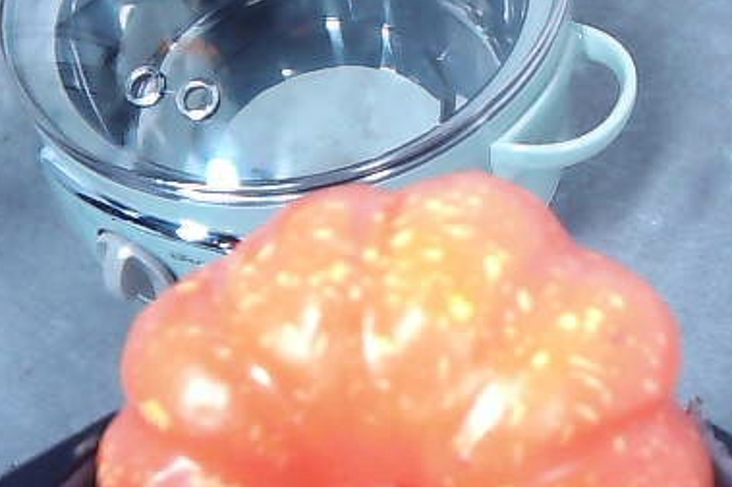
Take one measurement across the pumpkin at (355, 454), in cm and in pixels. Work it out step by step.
Physical size ≈ 6.7 cm
Opposite edges: (99, 454), (707, 454)
Size in the image = 707 − 99 = 608 px
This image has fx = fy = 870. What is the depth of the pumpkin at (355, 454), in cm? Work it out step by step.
Depth = focal length × physical size / size in the image = 870 × 6.7 / 608 = 9.6 cm
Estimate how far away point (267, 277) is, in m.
0.093
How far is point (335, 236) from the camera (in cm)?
9.6
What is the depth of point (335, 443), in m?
0.088
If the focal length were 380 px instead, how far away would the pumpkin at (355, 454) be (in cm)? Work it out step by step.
Depth = focal length × physical size / size in the image = 380 × 6.7 / 608 = 4.2 cm
